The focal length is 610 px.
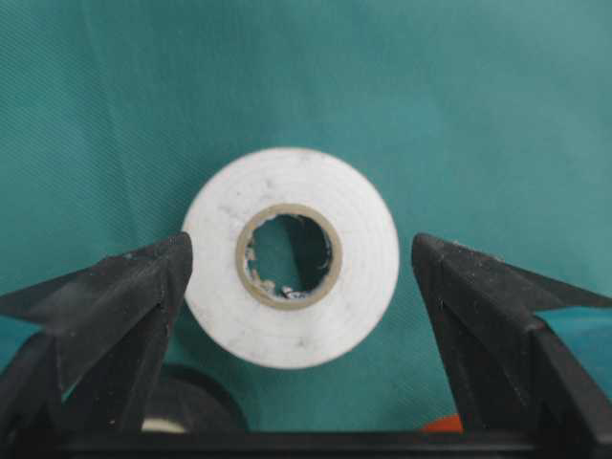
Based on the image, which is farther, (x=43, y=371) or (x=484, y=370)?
(x=484, y=370)

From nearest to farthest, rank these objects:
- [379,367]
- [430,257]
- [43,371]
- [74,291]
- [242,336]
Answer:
[43,371] < [74,291] < [430,257] < [242,336] < [379,367]

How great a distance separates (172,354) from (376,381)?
78 millimetres

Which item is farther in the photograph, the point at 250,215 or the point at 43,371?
the point at 250,215

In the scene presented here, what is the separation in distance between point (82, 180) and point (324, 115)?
0.313ft

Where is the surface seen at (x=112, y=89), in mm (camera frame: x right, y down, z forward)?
(-71, -52, 232)

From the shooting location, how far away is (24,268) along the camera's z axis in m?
0.230

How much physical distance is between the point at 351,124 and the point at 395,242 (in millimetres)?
51

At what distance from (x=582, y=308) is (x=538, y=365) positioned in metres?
0.016

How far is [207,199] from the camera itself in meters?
0.213

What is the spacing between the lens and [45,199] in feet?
0.757

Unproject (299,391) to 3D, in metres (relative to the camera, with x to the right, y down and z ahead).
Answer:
(0.001, 0.063, 0.230)

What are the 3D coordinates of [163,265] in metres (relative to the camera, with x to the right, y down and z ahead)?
(-0.030, 0.009, 0.139)

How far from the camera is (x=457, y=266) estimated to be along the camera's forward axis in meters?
0.131

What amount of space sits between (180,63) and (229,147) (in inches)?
1.48

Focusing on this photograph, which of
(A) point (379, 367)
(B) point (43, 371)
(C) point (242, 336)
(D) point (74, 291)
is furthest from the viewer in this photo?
(A) point (379, 367)

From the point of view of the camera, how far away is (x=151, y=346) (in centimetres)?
13.7

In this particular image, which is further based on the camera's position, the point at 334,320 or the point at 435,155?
the point at 435,155

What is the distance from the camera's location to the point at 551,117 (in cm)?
23.3

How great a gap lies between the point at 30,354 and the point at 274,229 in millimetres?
146

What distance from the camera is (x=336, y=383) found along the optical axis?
0.754 ft

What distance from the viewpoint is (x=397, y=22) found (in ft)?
0.767

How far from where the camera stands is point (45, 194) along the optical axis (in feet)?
0.757
